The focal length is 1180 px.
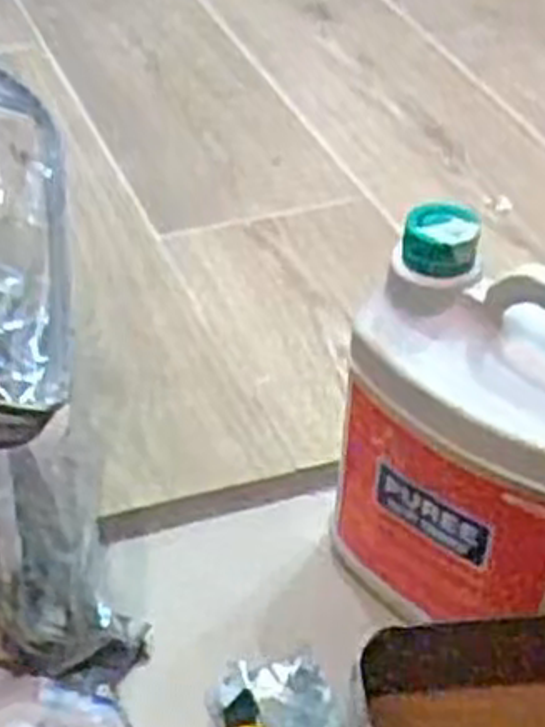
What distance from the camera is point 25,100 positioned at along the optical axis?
2.365ft

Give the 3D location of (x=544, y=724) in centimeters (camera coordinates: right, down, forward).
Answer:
(16.1, 21.3, 68.9)

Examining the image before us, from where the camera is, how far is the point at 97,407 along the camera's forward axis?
87.2cm

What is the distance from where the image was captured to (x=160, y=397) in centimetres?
90.7

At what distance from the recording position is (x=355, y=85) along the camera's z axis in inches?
52.44

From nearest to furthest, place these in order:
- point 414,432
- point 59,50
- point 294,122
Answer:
point 414,432 < point 294,122 < point 59,50

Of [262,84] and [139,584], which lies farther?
[262,84]

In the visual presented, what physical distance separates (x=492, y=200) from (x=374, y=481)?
0.504 metres

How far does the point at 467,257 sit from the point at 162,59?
850mm

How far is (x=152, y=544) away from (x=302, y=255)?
1.177 ft

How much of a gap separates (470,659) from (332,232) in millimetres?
526

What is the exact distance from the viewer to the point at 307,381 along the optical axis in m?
0.935

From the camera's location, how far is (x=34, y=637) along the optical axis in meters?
0.677

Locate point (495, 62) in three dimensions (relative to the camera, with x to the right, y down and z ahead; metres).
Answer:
(0.245, -0.329, 1.395)

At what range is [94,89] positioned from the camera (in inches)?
53.53

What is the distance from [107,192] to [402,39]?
46.4 centimetres

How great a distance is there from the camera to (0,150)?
28.83 inches

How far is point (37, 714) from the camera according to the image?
0.655 metres

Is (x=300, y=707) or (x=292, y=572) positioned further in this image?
(x=292, y=572)

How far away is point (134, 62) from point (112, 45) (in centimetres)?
6.3

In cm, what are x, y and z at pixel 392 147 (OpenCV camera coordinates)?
(11.9, -21.5, 125.2)

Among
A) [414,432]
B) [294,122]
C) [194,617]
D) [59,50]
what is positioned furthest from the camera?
[59,50]

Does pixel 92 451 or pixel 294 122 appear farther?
pixel 294 122
